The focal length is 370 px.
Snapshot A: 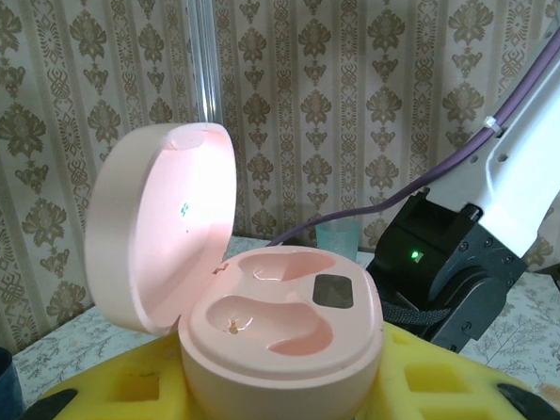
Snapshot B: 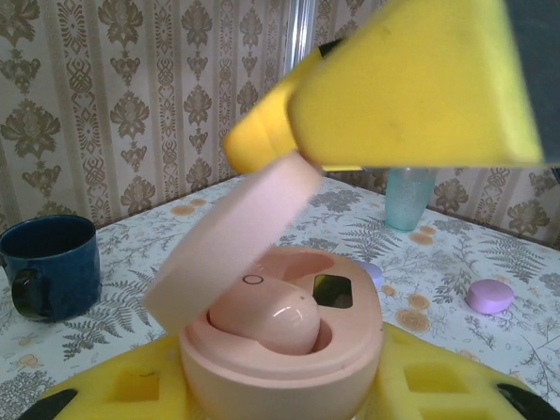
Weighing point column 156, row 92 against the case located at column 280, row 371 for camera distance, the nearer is the case located at column 280, row 371.
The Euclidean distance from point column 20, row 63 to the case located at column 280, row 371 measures 51.9 cm.
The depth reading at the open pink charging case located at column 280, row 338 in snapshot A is 6.6 cm.
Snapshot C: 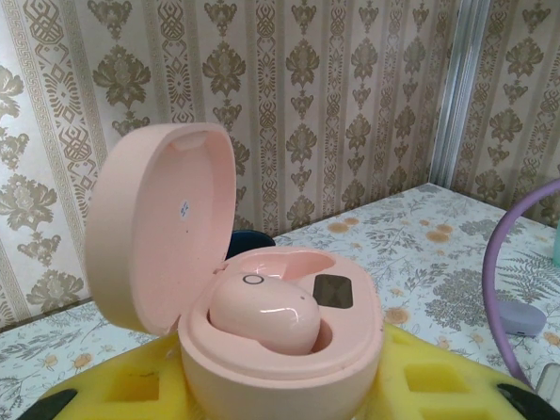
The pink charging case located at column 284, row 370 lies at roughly 5.5 cm from the camera.
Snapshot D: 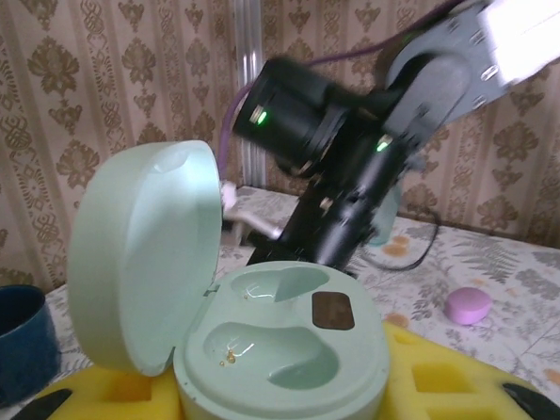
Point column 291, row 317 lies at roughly 7.4 cm from the camera.
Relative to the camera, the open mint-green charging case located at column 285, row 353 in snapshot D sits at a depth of 6.7 cm.
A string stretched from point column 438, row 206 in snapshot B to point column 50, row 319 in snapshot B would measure 71.2 cm.
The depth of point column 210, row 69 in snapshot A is 83.4 cm.
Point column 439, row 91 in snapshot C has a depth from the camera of 83.0 cm.
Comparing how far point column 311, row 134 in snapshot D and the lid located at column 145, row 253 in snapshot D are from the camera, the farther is point column 311, row 134 in snapshot D.
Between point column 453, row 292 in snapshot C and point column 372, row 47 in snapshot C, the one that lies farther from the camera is point column 372, row 47 in snapshot C.
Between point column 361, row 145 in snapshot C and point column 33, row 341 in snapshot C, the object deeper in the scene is point column 361, row 145 in snapshot C.
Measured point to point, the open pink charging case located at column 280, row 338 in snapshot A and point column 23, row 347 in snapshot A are 61.7 cm apart.
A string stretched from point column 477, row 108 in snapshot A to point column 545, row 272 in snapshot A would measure 32.8 cm.
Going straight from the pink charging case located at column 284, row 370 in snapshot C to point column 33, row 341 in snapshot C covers 52.3 cm.
